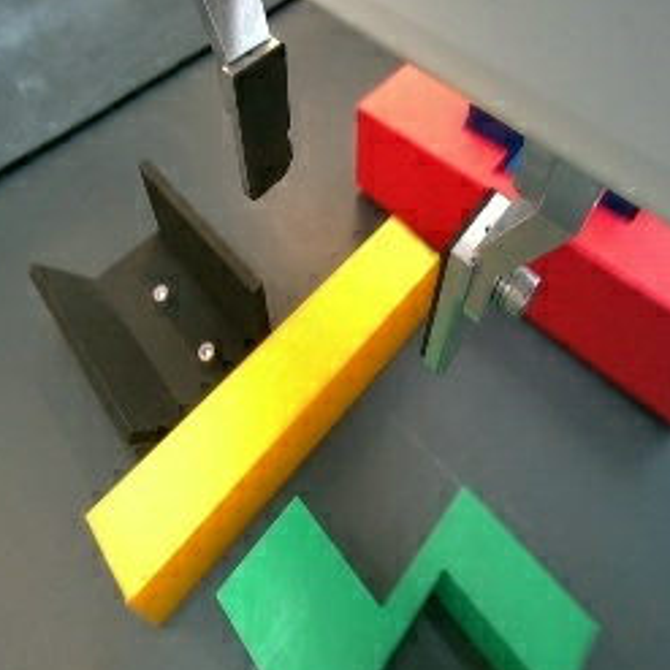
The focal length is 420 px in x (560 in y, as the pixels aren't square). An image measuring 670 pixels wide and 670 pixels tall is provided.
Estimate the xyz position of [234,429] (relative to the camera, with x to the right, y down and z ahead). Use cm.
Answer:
(-4.7, 3.3, 19.5)

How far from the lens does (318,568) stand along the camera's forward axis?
173mm

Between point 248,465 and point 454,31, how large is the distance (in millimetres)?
156

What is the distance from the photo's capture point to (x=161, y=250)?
291mm

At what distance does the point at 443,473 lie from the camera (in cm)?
22.3

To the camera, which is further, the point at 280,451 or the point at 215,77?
the point at 215,77

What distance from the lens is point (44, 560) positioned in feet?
0.671

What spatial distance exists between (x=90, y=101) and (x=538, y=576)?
0.432m

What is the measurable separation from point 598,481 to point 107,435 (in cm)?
26.6

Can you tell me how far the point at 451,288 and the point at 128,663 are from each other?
7.29 inches

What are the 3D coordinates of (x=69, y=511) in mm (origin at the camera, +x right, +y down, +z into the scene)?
(-139, 69, 216)

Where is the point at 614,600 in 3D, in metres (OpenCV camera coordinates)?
(0.127, 0.091, 0.194)

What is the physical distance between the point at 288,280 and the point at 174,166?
0.460 feet

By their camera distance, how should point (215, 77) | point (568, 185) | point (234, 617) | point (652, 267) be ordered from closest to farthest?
point (568, 185)
point (234, 617)
point (652, 267)
point (215, 77)

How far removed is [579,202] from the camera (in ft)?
0.276

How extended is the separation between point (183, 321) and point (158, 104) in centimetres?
21.2

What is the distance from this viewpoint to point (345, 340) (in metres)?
0.217

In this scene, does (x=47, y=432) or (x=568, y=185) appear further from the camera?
(x=47, y=432)

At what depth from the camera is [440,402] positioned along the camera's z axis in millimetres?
242

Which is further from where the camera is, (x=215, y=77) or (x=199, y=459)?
(x=215, y=77)

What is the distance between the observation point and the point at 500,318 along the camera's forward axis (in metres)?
0.268

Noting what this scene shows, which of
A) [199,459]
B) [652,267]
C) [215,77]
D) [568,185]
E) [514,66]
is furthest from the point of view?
[215,77]

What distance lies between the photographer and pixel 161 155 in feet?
1.160
